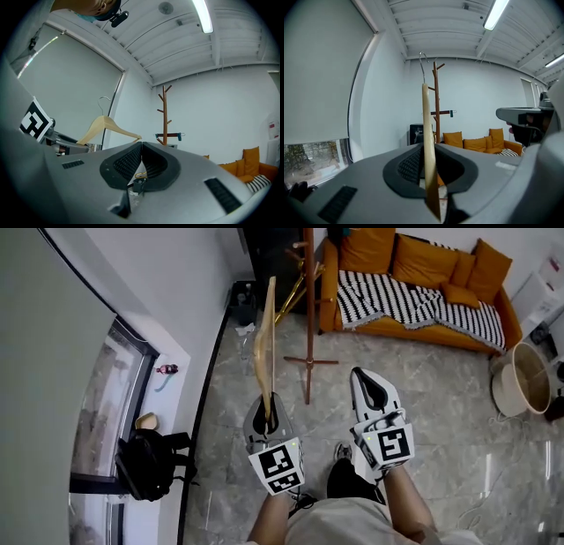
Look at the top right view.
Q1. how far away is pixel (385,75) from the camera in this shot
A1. About 1.00 m from the camera.

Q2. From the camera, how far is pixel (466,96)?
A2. Around 1.53 m.

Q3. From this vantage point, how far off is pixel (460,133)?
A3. 1.40 m, roughly.

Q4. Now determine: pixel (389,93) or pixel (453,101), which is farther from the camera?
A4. It would be pixel (453,101).

